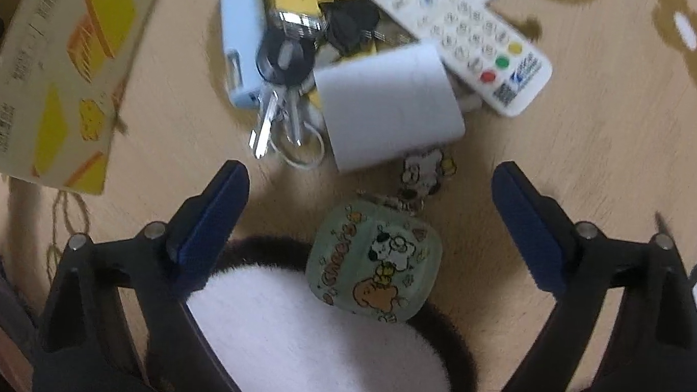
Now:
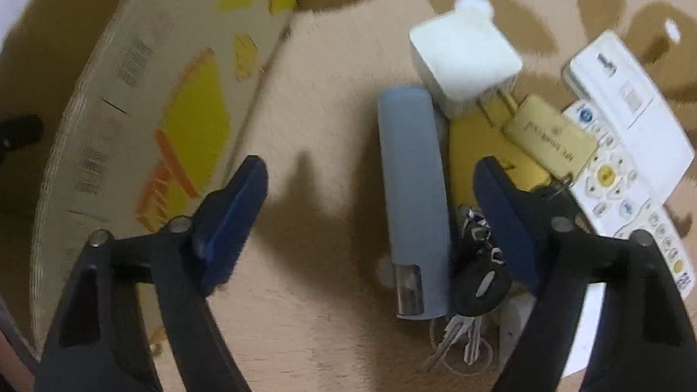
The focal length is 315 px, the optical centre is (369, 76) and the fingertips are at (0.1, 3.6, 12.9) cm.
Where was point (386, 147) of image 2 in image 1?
out of view
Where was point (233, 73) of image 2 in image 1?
out of view
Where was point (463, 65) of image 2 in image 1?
out of view
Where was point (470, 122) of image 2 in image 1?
out of view
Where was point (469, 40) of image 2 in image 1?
out of view
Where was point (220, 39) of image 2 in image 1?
out of view
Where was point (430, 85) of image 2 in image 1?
out of view
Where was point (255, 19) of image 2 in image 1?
out of view
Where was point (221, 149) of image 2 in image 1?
[130, 27]
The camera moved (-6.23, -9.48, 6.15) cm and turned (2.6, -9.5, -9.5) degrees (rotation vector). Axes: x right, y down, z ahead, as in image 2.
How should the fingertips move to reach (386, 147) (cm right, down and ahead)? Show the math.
In image 1: out of view, so can't triangulate
Depth by eye ≈ 13.9 cm
Right of the camera = (x − centre x) × depth ÷ focal length = (386 − 369) × 13.9 ÷ 315 = 0.8 cm
Down from the camera = (y − centre y) × depth ÷ focal length = (147 − 76) × 13.9 ÷ 315 = 3.1 cm
Offset = (right, down, depth) − fingertips = (0.8, 3.1, 13.9) − (0.1, 3.6, 12.9) = (0.7, -0.5, 1.0) cm
Would the fingertips close on that exact spot? maybe
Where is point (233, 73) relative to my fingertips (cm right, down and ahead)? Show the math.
In image 1: out of view, so can't triangulate
Depth by eye ≈ 15.5 cm
Right of the camera ≈ -7.2 cm
Down from the camera ≈ -0.2 cm
Offset = (right, down, depth) − fingertips = (-7.2, -0.2, 15.5) − (0.1, 3.6, 12.9) = (-7.3, -3.8, 2.6) cm
Would the fingertips close on that exact spot? no
